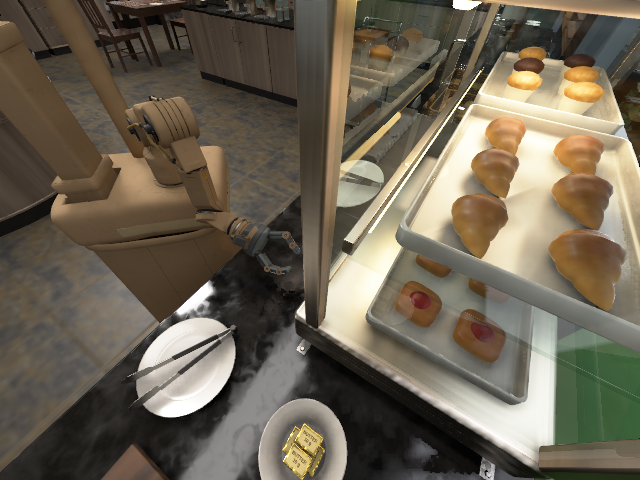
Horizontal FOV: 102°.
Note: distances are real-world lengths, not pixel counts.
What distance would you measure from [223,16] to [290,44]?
3.309 feet

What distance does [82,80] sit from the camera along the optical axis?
3878mm

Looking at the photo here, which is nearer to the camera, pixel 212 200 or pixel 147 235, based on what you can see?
pixel 212 200

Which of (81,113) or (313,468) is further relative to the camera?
(81,113)

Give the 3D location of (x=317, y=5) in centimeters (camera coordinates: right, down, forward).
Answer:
(-0.1, -12.6, 13.9)

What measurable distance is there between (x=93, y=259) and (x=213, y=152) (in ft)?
5.162

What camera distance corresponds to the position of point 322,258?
0.308 meters

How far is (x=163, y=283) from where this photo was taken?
90.4 cm

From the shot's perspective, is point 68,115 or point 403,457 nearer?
point 403,457

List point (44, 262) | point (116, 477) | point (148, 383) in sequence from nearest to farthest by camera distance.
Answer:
point (116, 477) → point (148, 383) → point (44, 262)

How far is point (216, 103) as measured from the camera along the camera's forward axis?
3.472m

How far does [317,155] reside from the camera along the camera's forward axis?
0.673 ft

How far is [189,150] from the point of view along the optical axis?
477 mm

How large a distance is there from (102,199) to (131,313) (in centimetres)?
112.9

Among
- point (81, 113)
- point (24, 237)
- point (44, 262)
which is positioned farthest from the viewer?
point (81, 113)

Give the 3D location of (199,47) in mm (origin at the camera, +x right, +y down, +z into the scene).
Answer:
(-1719, -2746, 3683)

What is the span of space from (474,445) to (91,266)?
221.7cm

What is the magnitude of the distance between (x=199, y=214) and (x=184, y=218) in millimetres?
182

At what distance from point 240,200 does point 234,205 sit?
7.5 centimetres

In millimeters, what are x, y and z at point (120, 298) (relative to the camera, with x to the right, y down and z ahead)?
(-1224, 359, 1584)

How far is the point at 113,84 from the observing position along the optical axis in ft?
2.187

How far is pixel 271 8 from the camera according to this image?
303.0 centimetres

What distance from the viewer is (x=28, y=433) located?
1148mm
